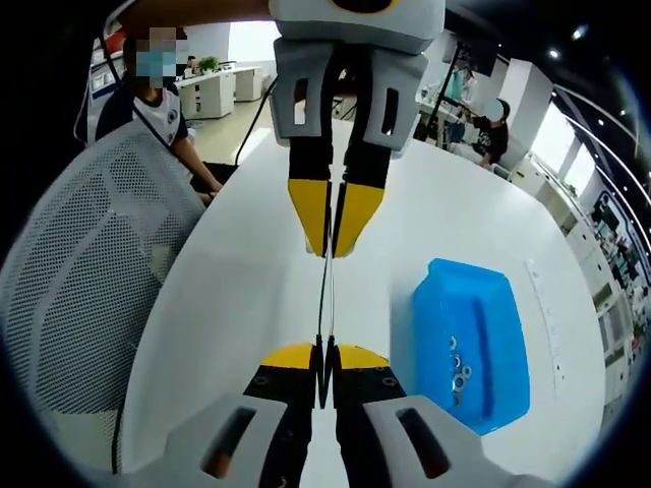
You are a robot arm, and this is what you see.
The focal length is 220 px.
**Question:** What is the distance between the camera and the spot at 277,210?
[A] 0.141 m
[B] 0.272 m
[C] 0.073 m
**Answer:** [B] 0.272 m

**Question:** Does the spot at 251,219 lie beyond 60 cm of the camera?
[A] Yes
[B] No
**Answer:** [B] No

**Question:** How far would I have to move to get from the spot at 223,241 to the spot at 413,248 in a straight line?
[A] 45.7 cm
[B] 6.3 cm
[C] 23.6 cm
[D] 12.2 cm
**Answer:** [C] 23.6 cm

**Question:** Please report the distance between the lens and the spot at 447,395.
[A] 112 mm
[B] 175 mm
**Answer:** [A] 112 mm

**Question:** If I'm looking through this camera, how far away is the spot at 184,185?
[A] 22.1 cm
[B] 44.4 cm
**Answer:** [A] 22.1 cm

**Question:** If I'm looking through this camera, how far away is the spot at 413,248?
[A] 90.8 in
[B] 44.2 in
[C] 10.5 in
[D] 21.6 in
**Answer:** [C] 10.5 in

